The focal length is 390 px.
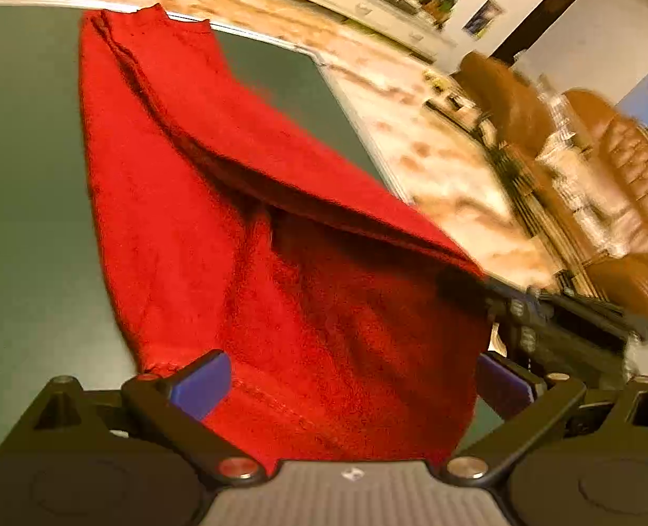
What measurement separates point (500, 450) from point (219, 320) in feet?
0.609

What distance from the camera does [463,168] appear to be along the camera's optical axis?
0.607 m

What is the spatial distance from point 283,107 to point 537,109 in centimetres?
162.2

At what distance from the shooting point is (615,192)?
1.560 meters

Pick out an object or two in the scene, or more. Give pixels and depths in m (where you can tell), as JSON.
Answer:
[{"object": "red knit garment", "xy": [223, 220], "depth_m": 0.264}, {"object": "marbled tile floor", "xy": [434, 141], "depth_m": 0.605}, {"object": "green table", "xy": [2, 188]}, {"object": "brown leather sofa", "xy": [635, 188], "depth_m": 1.548}]

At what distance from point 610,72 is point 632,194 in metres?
1.785

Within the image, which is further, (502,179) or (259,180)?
(502,179)

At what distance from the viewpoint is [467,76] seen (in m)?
1.648

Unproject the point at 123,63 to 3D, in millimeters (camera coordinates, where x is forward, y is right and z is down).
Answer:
(299, -193, -184)

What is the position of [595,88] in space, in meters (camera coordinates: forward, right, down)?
(2.563, 2.344, -1.542)

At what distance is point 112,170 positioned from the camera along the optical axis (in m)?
0.232

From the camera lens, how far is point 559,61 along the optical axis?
2.774 metres

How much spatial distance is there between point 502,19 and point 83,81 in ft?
10.534

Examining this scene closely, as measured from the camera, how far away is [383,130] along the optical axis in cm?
51.9

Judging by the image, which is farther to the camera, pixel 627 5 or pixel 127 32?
pixel 627 5

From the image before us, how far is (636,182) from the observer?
1545mm

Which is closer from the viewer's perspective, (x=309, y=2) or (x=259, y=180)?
(x=259, y=180)

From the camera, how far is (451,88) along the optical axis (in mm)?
926
